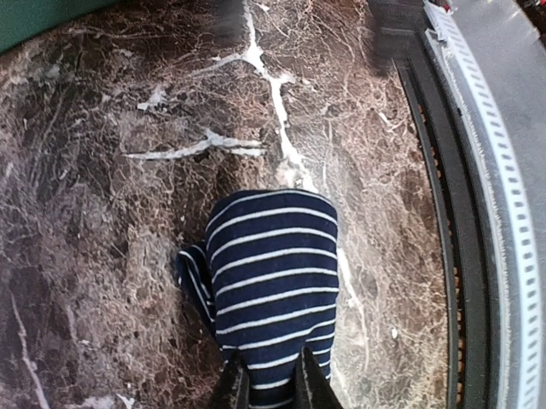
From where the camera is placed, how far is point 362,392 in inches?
4.93

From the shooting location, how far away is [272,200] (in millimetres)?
87

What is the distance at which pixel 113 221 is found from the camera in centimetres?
12.7

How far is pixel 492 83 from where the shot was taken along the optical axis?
8.92 inches

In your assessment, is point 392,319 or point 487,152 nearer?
point 392,319

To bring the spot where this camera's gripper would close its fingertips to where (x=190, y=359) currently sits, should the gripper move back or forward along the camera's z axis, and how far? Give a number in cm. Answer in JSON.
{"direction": "forward", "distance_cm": 2.4}

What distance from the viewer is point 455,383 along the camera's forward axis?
0.135 metres

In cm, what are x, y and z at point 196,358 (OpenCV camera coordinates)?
(-3.1, 6.9, 11.7)

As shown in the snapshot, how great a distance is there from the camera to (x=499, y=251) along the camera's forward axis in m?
0.165

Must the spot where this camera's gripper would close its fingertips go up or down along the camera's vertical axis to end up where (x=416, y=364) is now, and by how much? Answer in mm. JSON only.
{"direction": "down", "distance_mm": 36}

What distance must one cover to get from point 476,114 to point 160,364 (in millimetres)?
287

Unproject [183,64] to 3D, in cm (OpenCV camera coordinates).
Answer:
(-5.0, -8.6, 15.9)

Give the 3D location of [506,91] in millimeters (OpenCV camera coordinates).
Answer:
(266, -126, 230)

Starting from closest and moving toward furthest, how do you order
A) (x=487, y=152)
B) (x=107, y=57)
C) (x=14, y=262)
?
(x=14, y=262)
(x=107, y=57)
(x=487, y=152)

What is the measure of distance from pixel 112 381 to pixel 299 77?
198mm

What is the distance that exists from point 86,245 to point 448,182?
8.64 inches

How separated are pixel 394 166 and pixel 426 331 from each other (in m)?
0.101

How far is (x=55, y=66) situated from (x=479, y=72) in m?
0.370

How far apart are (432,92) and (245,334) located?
224mm

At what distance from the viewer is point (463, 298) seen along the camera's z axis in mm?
152

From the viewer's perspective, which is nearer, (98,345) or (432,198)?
(98,345)

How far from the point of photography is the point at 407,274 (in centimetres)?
14.8

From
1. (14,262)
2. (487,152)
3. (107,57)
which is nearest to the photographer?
(14,262)

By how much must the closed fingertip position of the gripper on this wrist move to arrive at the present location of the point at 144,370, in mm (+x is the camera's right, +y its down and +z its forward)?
(-57, 21, 18)

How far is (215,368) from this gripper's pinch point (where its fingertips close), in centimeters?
4.1

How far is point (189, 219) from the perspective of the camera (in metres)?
0.134

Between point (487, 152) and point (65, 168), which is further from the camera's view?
point (487, 152)
